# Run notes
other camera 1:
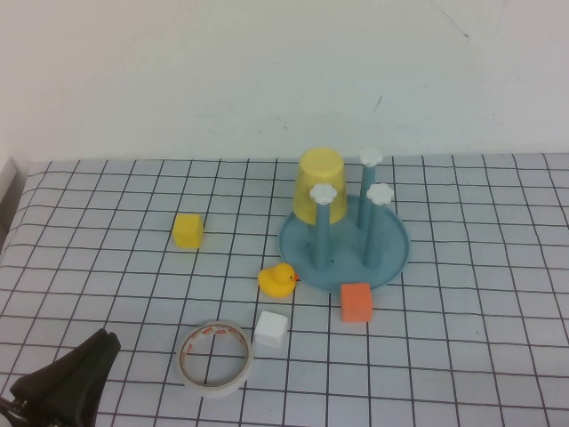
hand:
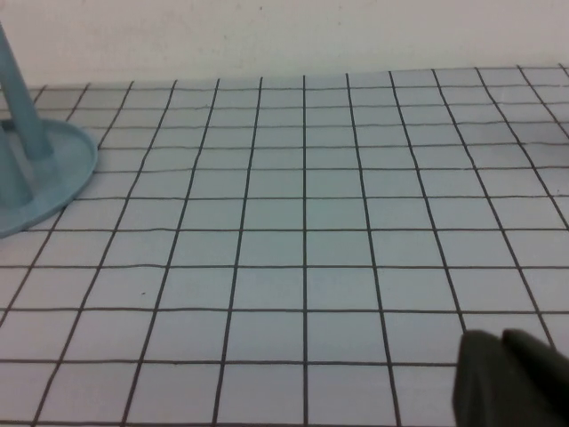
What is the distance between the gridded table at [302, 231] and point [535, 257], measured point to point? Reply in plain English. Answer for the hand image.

I'd say 6.1 inches.

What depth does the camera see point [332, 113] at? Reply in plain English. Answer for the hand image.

Maybe 19.7 inches.

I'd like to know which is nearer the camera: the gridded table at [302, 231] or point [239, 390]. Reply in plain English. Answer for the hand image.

Point [239, 390] is nearer the lens.

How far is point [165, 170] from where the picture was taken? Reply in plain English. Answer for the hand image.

I'd estimate 17.2 inches.

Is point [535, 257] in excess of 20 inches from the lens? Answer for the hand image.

no

